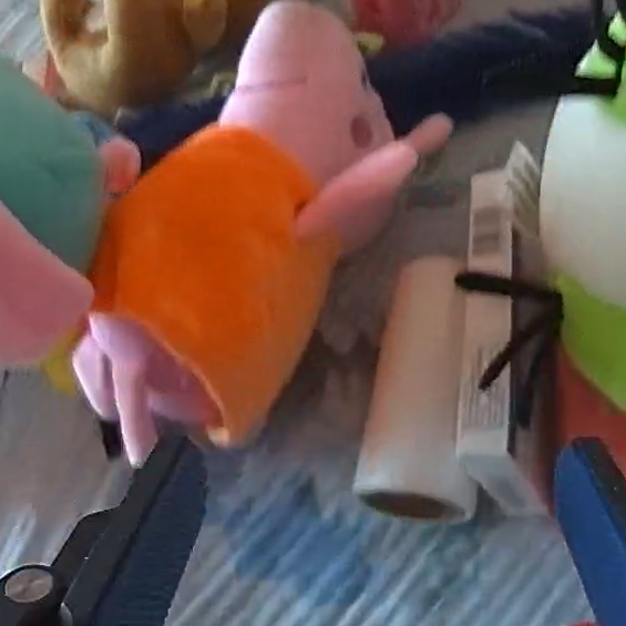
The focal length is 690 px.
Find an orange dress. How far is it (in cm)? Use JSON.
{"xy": [201, 254], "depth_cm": 21.7}
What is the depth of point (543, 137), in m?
0.36
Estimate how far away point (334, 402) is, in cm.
29.5
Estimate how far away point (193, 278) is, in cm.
21.3
